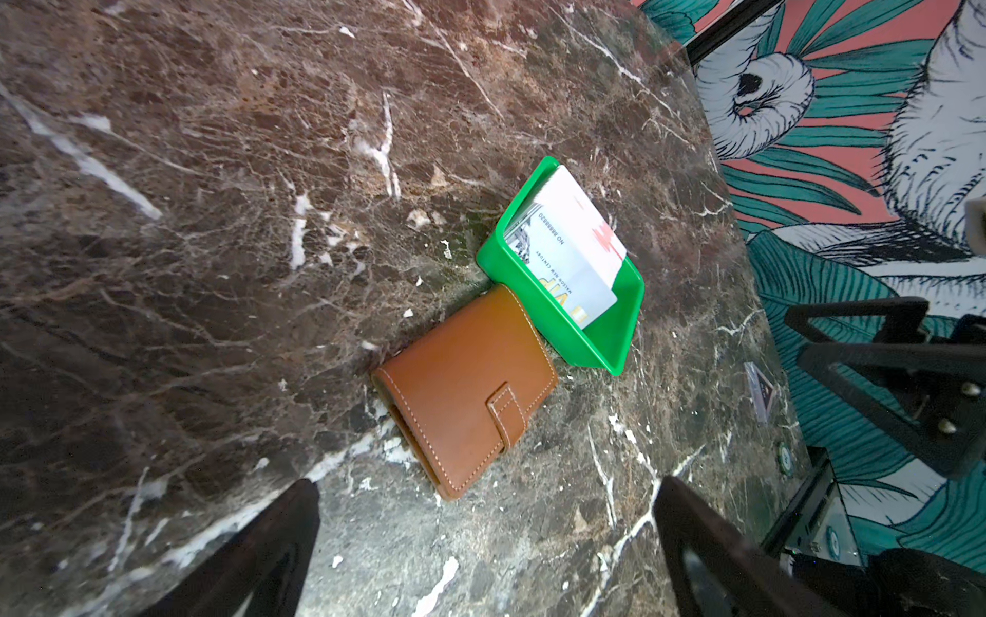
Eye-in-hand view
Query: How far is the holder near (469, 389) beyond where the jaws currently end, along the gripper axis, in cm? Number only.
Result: 9.1
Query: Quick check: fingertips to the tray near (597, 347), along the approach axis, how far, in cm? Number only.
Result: 15.0
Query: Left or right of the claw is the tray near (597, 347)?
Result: right
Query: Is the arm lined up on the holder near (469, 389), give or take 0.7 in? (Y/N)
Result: N
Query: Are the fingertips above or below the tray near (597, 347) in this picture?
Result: below
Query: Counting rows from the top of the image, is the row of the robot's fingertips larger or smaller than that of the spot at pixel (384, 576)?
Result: smaller
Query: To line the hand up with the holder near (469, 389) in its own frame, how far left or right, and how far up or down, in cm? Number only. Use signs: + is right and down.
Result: [-0.6, 4.3]
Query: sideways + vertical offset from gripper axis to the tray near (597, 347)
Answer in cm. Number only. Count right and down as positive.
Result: [8.7, 5.7]
